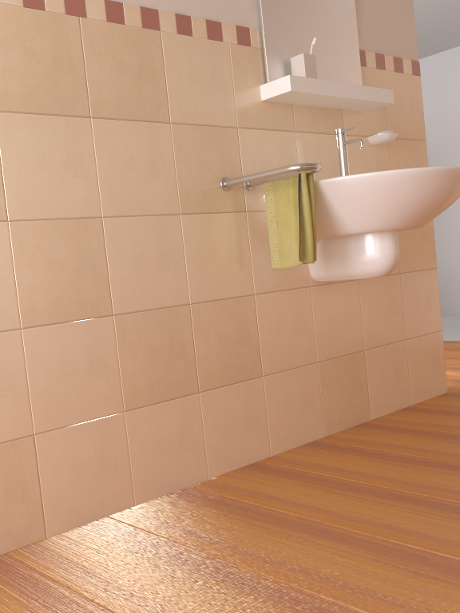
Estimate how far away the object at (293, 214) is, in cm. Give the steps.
Endpoints: (288, 178), (292, 267)
Actual span ≈ 27.3 cm
Span in pixels = √((292 − 288)² + (267 − 178)²) = 89 px
Focal length ≈ 710 px
Distance = focal length × actual span ÷ span in pixels = 710 × 27.3 ÷ 89 = 217.8 cm
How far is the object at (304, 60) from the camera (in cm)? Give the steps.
Endpoints: (314, 37), (315, 78)
Actual span ≈ 13.5 cm
Span in pixels = √((315 − 314)² + (78 − 37)²) = 41 px
Distance = focal length × actual span ÷ span in pixels = 710 × 13.5 ÷ 41 = 233.8 cm
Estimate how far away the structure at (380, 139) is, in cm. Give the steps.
Endpoints: (369, 143), (396, 133)
Actual span ≈ 10.8 cm
Span in pixels = √((396 − 369)² + (143 − 133)²) = 29 px
Distance = focal length × actual span ÷ span in pixels = 710 × 10.8 ÷ 29 = 264.4 cm
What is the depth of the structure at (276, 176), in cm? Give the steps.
Endpoints: (221, 186), (320, 168)
Actual span ≈ 30.3 cm
Span in pixels = √((320 − 221)² + (186 − 168)²) = 101 px
Distance = focal length × actual span ÷ span in pixels = 710 × 30.3 ÷ 101 = 213.0 cm
